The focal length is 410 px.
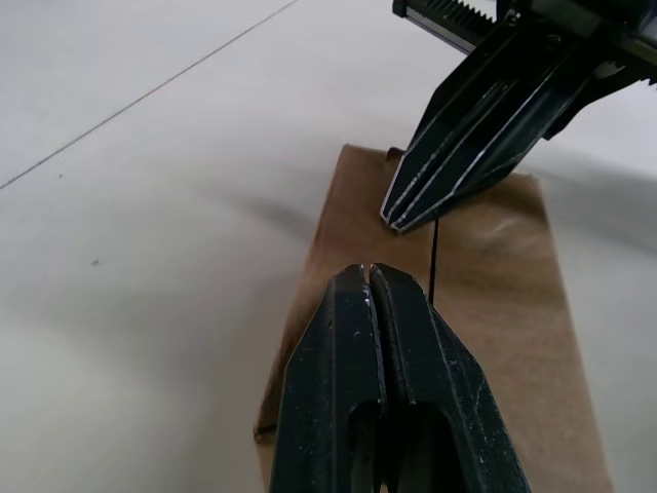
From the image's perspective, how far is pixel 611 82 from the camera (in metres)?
0.114

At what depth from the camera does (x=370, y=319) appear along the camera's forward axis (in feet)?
0.226

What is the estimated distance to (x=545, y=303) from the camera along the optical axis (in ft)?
0.345

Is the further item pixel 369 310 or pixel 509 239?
pixel 509 239

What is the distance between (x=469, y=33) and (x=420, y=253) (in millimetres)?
81

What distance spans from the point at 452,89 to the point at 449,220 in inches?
1.46

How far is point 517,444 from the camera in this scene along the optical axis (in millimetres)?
82

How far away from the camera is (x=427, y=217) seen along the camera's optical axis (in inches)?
4.41

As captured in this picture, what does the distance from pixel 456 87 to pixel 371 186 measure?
0.036 metres

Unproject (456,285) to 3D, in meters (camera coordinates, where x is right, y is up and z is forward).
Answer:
(0.034, -0.010, 0.109)

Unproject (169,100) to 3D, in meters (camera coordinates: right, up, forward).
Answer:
(-0.102, 0.092, 0.256)

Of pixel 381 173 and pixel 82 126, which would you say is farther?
pixel 82 126

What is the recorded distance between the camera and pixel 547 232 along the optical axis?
0.408ft

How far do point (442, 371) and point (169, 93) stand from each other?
0.854 ft

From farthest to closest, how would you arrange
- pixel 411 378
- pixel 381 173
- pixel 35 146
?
pixel 35 146 > pixel 381 173 > pixel 411 378

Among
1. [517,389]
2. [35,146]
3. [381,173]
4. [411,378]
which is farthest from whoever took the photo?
[35,146]

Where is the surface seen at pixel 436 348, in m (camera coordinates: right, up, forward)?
(0.017, -0.016, 0.064)

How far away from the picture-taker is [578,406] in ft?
0.293

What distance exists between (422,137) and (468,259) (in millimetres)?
36

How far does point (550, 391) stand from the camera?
8.9cm

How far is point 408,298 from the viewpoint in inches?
2.87

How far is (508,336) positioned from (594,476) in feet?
0.106

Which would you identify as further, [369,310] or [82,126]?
[82,126]
